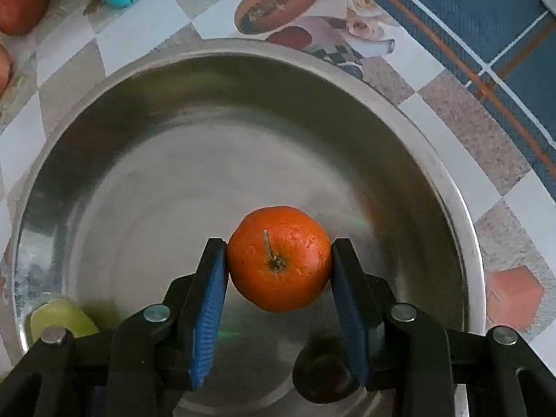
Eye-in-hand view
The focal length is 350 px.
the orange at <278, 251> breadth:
3.5 cm.
